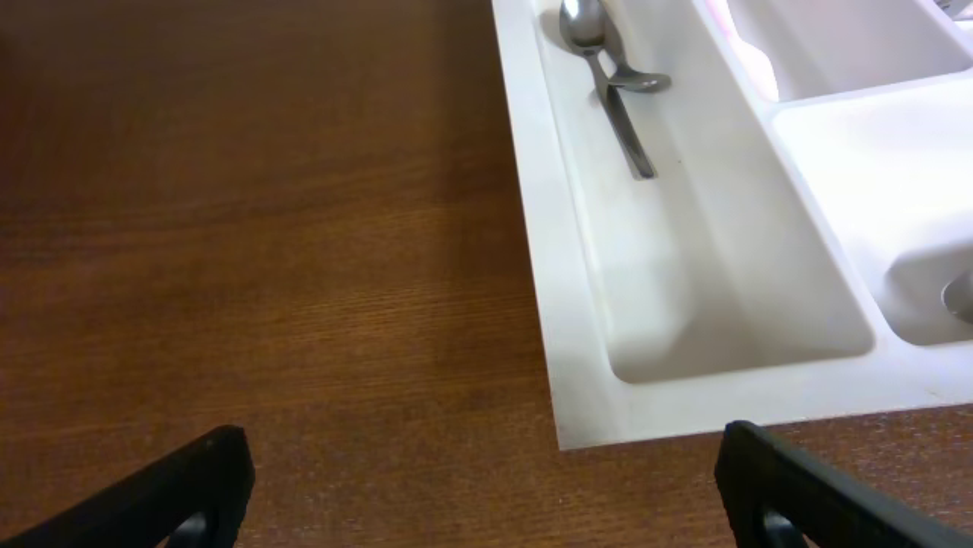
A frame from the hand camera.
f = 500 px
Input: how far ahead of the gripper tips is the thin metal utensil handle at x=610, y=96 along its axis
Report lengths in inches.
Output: Roughly 8.2 inches
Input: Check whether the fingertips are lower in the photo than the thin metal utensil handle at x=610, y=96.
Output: Yes
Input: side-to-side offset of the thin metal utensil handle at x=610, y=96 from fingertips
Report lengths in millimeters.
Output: 65 millimeters to the right
